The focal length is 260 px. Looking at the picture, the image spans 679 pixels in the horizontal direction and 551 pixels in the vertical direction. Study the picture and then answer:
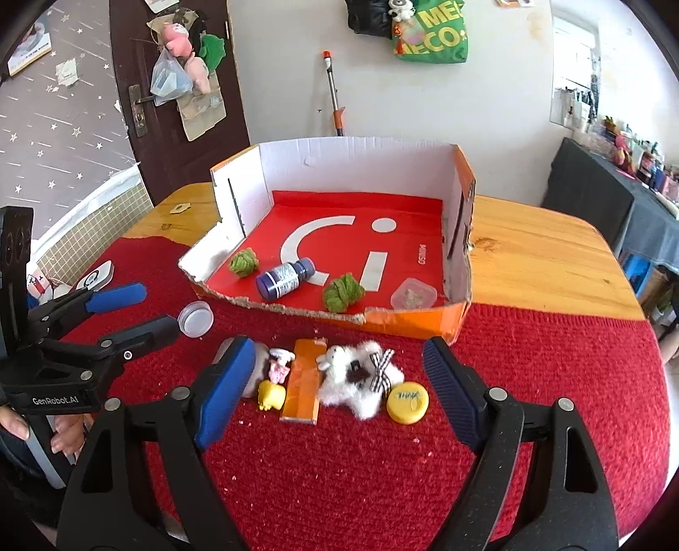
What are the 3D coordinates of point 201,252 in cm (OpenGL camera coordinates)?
(-16.2, 3.1, -28.8)

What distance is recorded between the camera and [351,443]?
0.15 m

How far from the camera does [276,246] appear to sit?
337 mm

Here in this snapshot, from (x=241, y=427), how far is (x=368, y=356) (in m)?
0.11

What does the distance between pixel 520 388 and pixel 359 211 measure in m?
0.32

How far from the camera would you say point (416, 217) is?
0.36 meters

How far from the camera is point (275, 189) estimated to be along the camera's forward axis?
1.343 feet

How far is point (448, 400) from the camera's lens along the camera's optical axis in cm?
8.0

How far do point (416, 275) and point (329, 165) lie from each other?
21.4cm

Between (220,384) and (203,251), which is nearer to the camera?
(220,384)

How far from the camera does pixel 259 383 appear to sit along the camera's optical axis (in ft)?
0.60

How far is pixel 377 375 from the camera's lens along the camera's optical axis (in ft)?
0.58

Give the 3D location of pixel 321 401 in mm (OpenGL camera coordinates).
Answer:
(-10, -90, -176)

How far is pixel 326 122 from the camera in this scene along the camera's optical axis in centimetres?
101.6

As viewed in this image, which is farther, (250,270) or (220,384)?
(250,270)

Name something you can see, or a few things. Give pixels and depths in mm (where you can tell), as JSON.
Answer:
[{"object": "smooth yellow plastic cap", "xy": [408, 402]}, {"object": "fluffy white plush toy", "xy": [357, 377], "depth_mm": 184}, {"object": "box", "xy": [361, 178], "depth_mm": 366}, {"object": "glossy purple plastic bottle", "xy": [285, 280], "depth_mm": 256}, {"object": "clear plastic case", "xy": [414, 295]}]

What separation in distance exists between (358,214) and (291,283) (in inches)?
6.83

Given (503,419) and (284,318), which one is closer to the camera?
(503,419)
